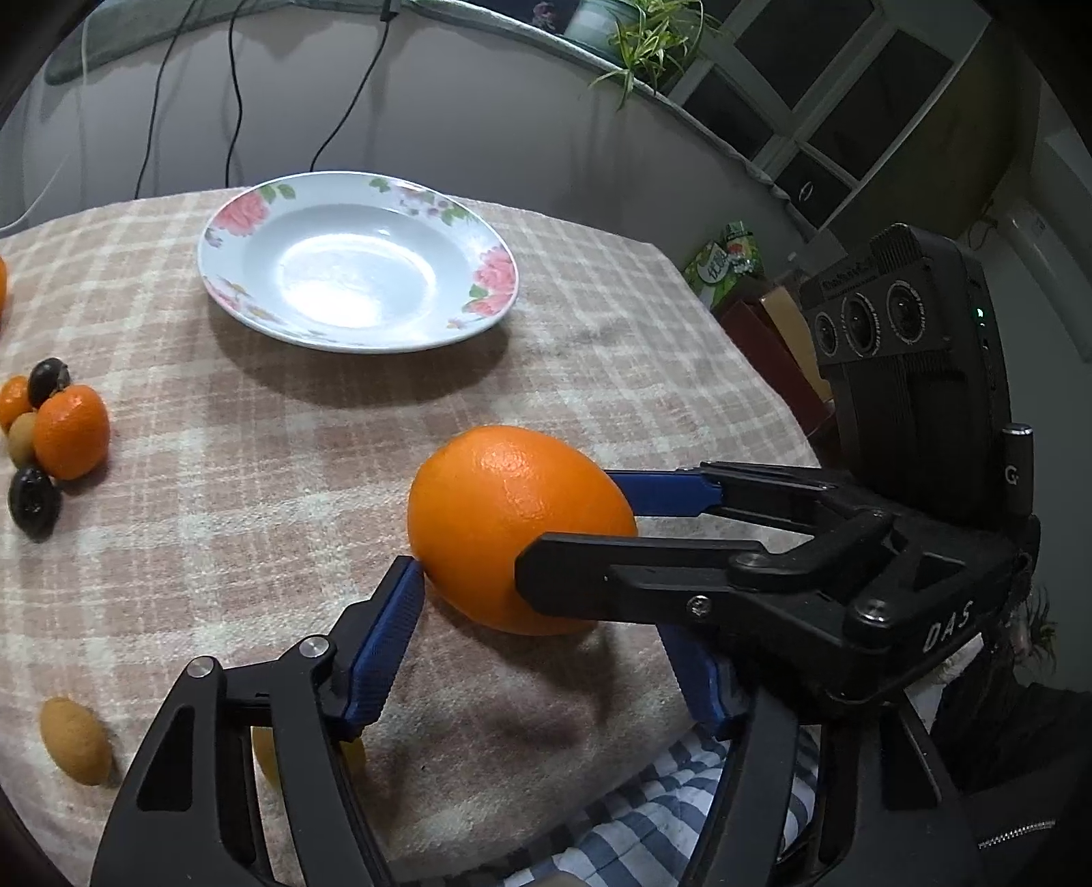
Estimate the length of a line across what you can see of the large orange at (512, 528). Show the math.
Physical span ≈ 5.6 cm
Edges: (466, 615), (560, 441)
Span in the image = √((560 - 466)² + (615 - 441)²) = 198 px
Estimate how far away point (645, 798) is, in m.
0.128
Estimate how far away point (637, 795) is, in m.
0.128
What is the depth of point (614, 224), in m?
0.653
